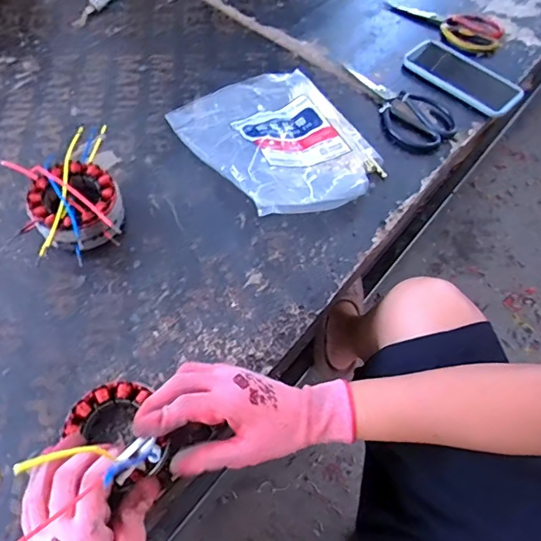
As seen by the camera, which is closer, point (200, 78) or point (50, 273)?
point (50, 273)

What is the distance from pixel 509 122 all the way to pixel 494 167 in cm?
17.4

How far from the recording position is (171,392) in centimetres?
36.9

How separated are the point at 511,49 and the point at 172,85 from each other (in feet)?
1.759

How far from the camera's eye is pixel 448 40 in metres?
0.738

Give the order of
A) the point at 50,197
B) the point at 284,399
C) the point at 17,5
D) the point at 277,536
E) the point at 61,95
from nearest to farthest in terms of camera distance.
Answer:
the point at 284,399
the point at 50,197
the point at 61,95
the point at 17,5
the point at 277,536

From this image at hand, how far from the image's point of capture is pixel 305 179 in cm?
53.0

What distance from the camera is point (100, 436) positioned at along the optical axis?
1.350 ft

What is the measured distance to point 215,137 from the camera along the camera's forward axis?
1.880 feet

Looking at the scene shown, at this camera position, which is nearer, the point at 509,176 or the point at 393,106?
the point at 393,106

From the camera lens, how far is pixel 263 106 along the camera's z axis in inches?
24.52

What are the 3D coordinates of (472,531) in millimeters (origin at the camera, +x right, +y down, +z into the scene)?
(176, 227, 407)

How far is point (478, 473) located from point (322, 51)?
1.979 feet

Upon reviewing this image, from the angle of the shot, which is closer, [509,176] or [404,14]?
[404,14]

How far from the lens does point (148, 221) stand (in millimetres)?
535

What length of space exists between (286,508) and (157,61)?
2.666 ft

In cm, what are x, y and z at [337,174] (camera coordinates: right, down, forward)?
(8.1, -11.5, 56.0)

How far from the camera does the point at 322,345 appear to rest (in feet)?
2.794

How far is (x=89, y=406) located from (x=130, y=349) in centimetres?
7.0

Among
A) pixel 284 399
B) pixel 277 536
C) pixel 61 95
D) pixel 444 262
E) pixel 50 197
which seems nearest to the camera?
pixel 284 399

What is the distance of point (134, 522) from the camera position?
354 millimetres

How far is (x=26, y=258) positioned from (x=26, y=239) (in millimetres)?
23

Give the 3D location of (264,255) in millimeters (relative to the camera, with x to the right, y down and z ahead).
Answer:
(-6, -17, 519)
